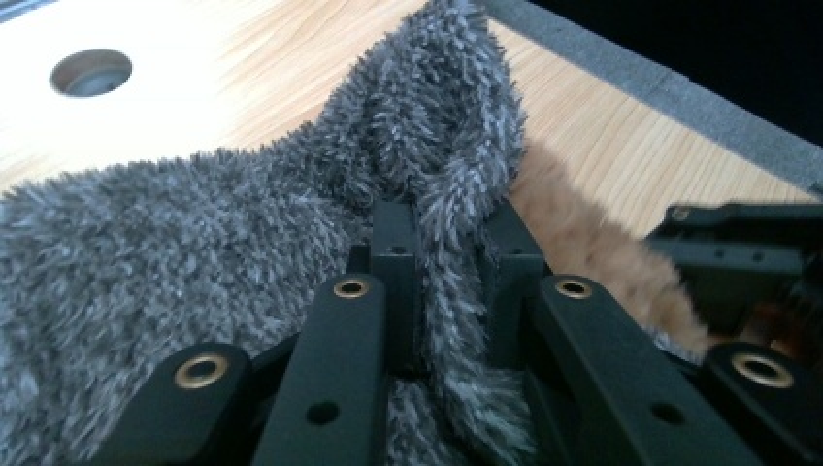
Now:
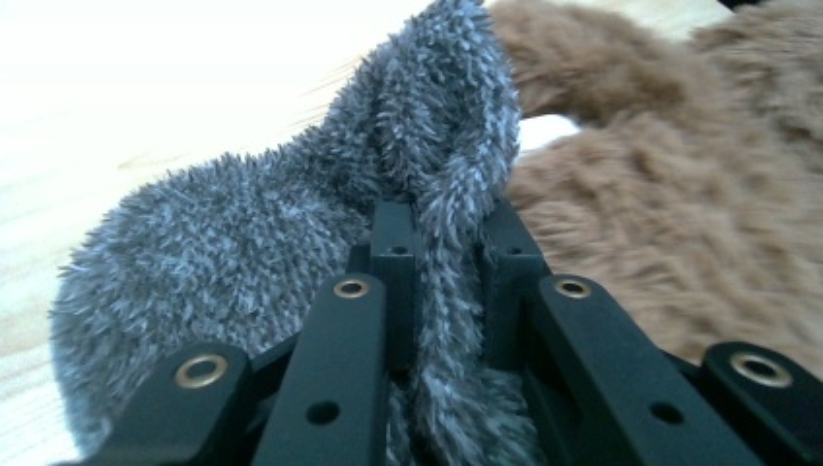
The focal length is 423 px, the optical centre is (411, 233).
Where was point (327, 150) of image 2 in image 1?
moved
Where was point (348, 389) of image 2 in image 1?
on the gripper
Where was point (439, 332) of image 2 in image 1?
moved
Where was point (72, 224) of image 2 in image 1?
out of view
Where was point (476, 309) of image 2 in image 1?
moved
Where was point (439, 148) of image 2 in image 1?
moved
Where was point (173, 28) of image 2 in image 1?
out of view
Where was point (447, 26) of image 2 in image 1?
moved
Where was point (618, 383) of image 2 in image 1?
on the gripper
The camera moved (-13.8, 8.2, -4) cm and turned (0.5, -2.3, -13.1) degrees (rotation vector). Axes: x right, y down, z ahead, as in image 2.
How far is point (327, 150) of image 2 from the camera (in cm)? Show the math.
Same point in image 1: it moved, so can't triangulate
Depth by eye ≈ 13.5 cm
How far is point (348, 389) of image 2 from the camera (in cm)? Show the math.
Same point in image 1: it moves with the camera, so can't triangulate
Depth by eye ≈ 5.4 cm
